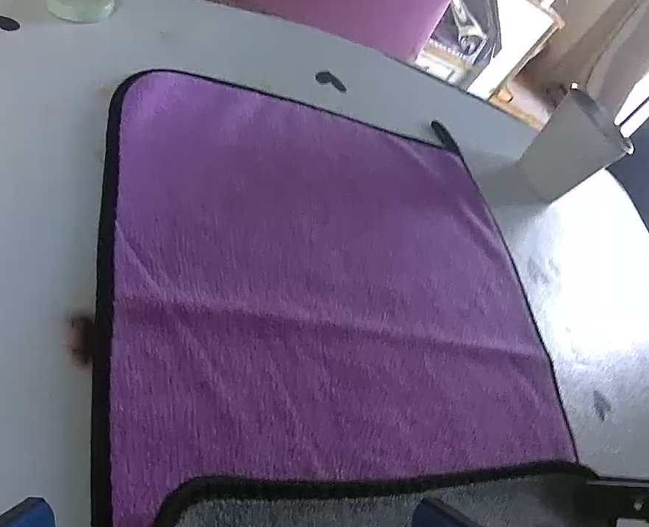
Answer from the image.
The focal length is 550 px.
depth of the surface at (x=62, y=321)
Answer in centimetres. approx. 20.2 cm
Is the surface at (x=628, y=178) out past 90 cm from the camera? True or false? true
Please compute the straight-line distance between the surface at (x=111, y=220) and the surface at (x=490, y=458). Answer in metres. approx. 0.227 m
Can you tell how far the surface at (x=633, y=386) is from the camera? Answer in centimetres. approx. 41.8 cm
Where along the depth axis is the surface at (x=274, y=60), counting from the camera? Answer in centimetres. approx. 41.1 cm
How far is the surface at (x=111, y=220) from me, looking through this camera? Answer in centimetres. approx. 24.0 cm
